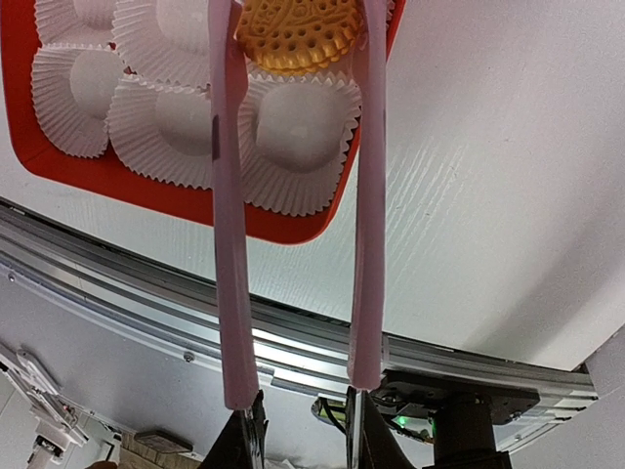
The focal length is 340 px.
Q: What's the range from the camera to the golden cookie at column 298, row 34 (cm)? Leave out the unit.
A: 11.3
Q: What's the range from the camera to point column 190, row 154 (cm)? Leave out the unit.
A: 18.3
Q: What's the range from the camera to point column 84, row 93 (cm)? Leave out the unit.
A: 16.7
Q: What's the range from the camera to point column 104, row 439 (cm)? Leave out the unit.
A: 247.6
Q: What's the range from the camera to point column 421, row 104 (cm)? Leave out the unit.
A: 15.8
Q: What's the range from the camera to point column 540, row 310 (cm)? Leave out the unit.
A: 23.1
